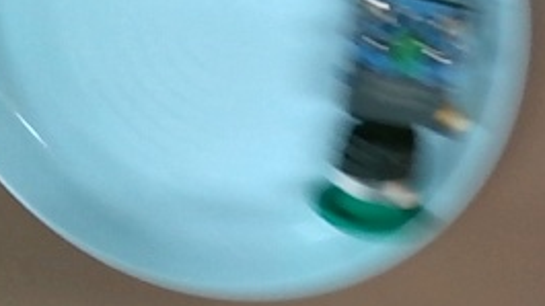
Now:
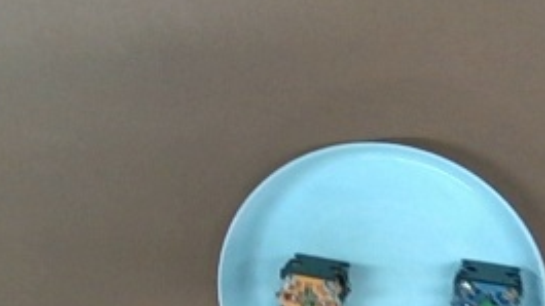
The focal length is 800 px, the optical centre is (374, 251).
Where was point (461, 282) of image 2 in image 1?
[370, 0]
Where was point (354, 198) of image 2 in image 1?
out of view
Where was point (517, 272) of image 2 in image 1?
out of view
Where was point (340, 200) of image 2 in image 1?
out of view
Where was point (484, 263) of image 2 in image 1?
out of view
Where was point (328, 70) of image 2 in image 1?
out of view
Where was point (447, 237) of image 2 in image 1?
out of view
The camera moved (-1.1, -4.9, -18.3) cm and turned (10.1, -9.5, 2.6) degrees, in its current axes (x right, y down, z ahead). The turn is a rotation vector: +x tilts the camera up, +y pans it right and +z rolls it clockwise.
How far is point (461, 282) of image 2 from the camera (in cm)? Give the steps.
Same point in image 1: (370, 0)
Lens distortion: small
Corrected for the turn = (370, 0) rotated by (-10.1, 9.5, -2.6) degrees = (494, 144)
Shift in y = 144 - 282 = -138 px
Pixels from centre = 144 - 251 = -107 px
Depth = (focal length * move down - pixels from centre * move ahead) / shift = (800 * (-4.9) - (-107) * (-18.3)) / (-138) = (-3920 - 1958.1) / (-138) = -5878.1 / (-138) = 42.6 cm
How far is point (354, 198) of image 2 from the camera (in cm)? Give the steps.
Same point in image 1: out of view, so can't triangulate
Estimated depth ~ 43.5 cm
